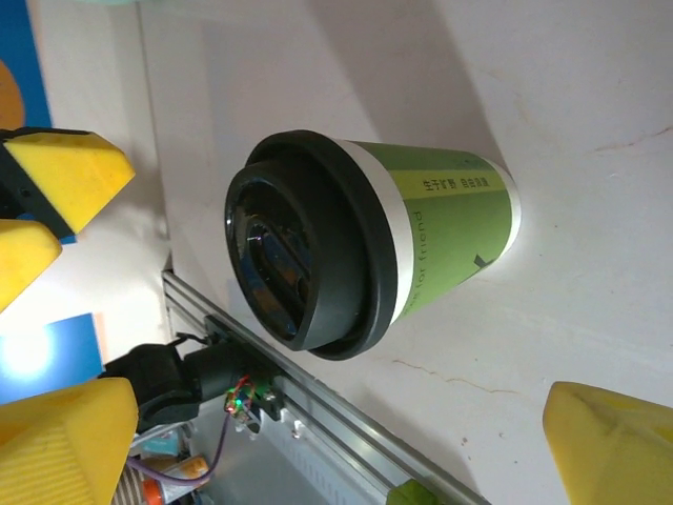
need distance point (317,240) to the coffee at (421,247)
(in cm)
about 4.1 cm
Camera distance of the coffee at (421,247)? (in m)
about 0.145 m
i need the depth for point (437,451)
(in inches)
about 11.2 in
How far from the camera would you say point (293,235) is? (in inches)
about 5.5 in
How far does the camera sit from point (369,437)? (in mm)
about 348 mm
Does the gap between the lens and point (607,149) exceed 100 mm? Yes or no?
yes
